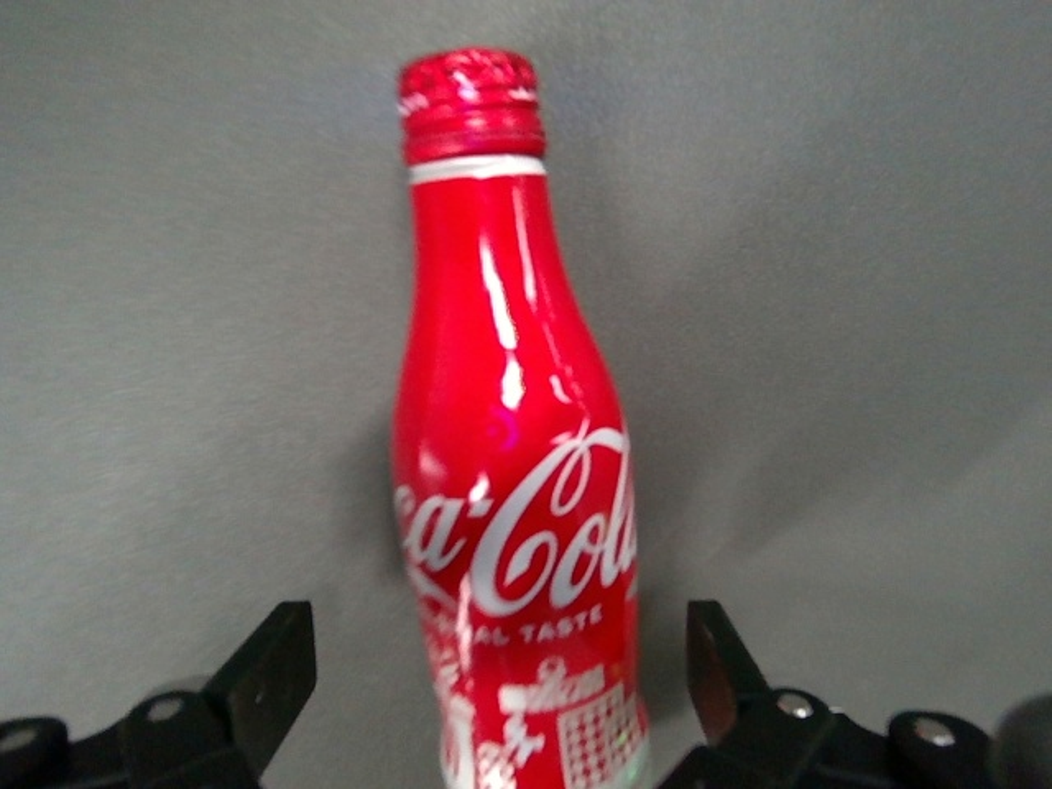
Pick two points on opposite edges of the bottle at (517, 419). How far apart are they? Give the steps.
Physical span ~ 4.5 cm
Endpoints: (393, 427), (621, 413)
Span in pixels = sqrt((621 - 393)**2 + (427 - 413)**2) = 228 px
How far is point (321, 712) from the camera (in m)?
0.17
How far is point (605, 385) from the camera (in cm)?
12.5
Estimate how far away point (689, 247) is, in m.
0.15
